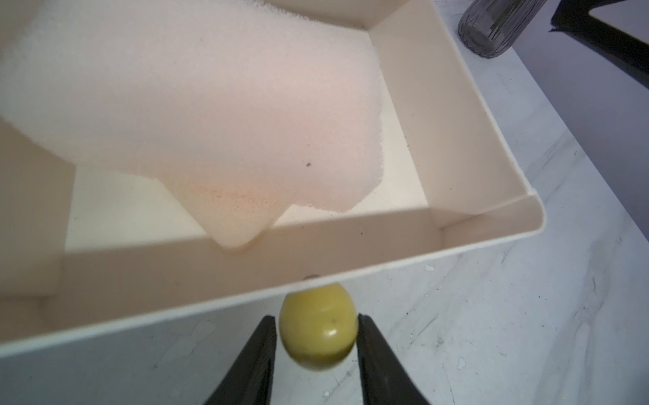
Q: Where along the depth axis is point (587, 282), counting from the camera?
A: About 270 mm from the camera.
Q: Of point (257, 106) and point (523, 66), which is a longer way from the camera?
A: That would be point (523, 66).
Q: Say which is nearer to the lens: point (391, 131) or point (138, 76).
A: Point (138, 76), I think.
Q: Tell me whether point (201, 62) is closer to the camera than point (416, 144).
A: yes
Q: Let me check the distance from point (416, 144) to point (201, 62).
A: Looks like 132 mm.
